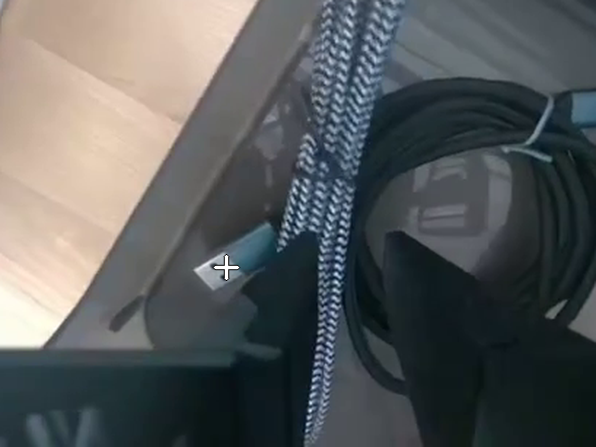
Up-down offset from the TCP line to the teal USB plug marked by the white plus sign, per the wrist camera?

1.0 inches down.

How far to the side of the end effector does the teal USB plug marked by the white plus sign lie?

1.4 inches left to line up with the teal USB plug marked by the white plus sign.

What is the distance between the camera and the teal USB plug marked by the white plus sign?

The depth is 6.3 inches.

